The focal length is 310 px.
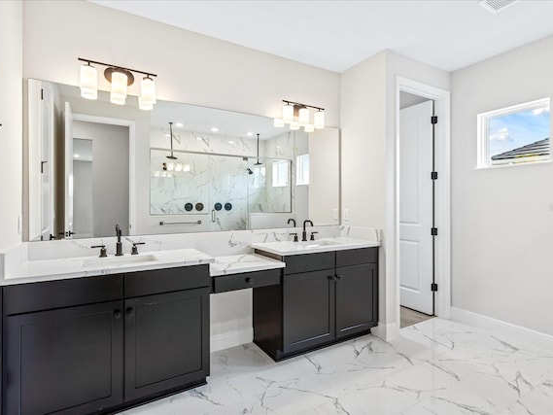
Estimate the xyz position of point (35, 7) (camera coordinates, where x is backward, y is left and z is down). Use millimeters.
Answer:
(-2055, 1600, -1329)

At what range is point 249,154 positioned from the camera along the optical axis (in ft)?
9.61

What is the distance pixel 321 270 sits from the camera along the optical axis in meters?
2.67

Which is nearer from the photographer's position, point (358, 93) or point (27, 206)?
point (27, 206)

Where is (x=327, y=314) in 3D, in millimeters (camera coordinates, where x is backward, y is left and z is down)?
(-2701, -439, 929)

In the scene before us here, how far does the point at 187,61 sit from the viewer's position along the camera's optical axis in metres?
2.59

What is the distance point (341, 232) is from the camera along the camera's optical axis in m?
3.41

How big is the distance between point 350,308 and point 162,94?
2.44 metres

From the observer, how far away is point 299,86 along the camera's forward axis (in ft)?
10.4

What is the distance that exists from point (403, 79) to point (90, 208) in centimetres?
300

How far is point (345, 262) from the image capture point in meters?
2.81

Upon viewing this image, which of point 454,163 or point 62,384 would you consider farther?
point 454,163

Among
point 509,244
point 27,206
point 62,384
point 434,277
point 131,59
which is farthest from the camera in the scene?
point 434,277

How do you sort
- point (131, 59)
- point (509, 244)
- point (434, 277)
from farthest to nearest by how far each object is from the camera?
point (434, 277), point (509, 244), point (131, 59)

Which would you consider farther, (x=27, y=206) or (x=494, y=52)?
(x=494, y=52)

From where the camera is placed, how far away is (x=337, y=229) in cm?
341

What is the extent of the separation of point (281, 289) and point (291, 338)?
41 cm

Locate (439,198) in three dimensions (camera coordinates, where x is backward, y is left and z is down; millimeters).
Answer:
(-3493, -1831, -98)

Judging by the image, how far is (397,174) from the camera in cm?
299

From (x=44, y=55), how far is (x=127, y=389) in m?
2.22

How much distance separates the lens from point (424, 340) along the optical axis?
2911mm

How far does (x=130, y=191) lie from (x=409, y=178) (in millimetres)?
3079

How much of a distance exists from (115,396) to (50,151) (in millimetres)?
1650
